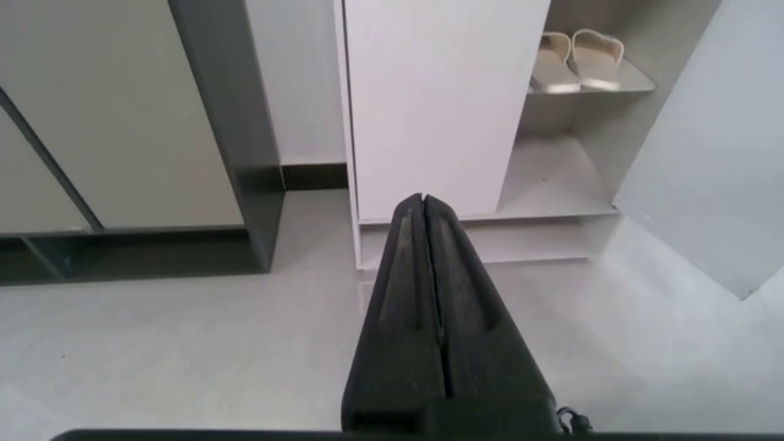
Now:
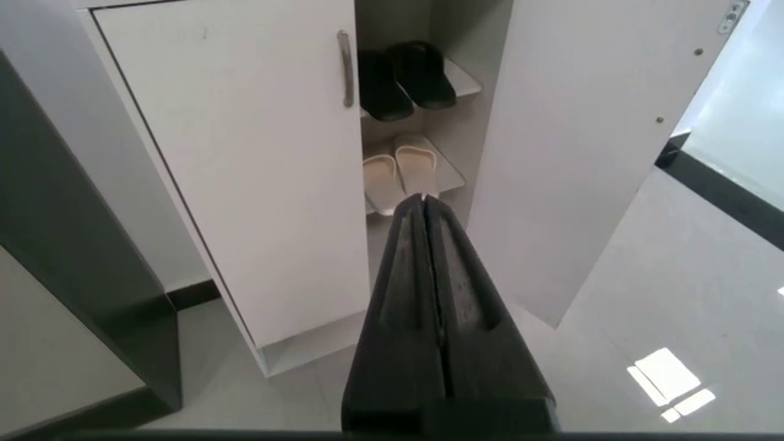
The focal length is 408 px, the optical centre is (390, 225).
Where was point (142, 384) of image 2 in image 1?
[242, 222]
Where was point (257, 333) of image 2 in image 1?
[368, 200]
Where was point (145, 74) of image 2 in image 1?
out of view
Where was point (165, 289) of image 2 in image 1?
[282, 162]
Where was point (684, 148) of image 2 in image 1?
out of view
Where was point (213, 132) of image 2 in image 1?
out of view
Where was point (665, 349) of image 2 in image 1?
out of view
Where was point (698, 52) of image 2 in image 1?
out of view
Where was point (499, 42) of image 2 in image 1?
out of view
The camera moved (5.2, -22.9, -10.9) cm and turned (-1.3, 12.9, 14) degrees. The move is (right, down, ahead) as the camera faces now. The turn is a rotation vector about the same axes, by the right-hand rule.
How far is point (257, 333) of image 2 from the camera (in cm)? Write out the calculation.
Same point in image 1: (368, 200)
Lens distortion: small
Without the rotation = (368, 200) rotated by (1.3, -12.9, -14) degrees = (267, 207)
Disparity in y = 207 − 333 = -126 px
Pixels from centre = 207 − 225 = -18 px
Depth = (focal length × move down − pixels from centre × move ahead) / disparity = (408 × (-22.9) − (-18) × (-10.9)) / (-126) = (-9343.2 − 196.2) / (-126) = -9539.4 / (-126) = 75.7 cm
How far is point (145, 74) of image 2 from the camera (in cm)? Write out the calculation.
Same point in image 1: out of view, so can't triangulate
Depth ≈ 38.7 cm
